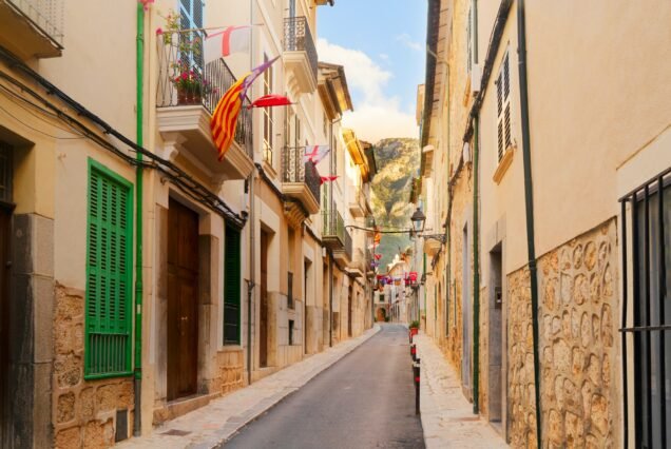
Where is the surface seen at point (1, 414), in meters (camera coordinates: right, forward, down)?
(-2.94, 6.61, 1.68)

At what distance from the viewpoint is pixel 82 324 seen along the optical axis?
7.74 meters

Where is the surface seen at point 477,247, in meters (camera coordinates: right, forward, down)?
(2.08, 11.00, 0.33)

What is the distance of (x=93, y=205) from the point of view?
8.14m

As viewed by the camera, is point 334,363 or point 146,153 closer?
point 146,153

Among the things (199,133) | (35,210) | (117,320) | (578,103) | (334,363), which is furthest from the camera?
(334,363)

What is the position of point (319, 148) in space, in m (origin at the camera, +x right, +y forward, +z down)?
(-0.43, 19.62, -2.00)

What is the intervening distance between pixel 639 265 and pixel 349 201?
129 feet

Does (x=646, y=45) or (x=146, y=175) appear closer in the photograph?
(x=646, y=45)

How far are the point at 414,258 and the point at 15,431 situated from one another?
202ft

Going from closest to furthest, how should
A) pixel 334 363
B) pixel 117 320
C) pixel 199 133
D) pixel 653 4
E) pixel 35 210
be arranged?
pixel 653 4 → pixel 35 210 → pixel 117 320 → pixel 199 133 → pixel 334 363

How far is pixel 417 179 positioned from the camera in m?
47.0

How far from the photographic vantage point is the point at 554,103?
5.57 m

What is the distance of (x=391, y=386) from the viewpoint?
15172mm

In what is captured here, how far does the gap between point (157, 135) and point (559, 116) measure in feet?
19.8

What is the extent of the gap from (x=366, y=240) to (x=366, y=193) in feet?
11.7

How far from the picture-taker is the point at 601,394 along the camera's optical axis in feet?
14.2

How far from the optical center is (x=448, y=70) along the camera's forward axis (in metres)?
19.0

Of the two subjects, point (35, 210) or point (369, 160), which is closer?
point (35, 210)

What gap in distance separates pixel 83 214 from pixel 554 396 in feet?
16.5

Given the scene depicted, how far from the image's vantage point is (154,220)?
9.63 m

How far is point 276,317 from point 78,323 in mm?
10720

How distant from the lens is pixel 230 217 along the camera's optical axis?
13922 millimetres
